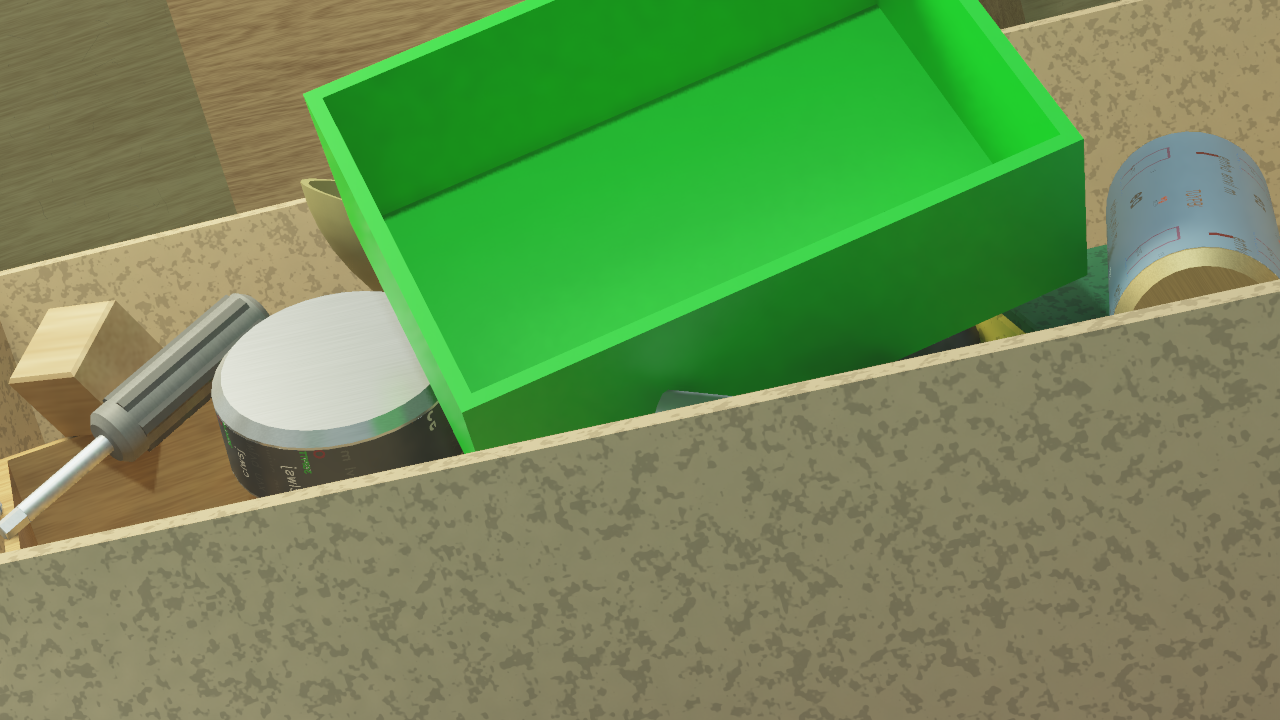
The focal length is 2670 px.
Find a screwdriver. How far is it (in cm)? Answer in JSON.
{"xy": [150, 401], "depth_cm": 95.7}
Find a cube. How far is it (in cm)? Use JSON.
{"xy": [80, 362], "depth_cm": 101.0}
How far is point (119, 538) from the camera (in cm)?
74.0
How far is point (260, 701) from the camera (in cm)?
75.0
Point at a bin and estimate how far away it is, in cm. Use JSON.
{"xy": [692, 187], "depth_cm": 87.1}
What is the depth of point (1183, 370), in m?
0.676
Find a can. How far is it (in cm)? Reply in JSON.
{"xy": [326, 397], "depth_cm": 86.3}
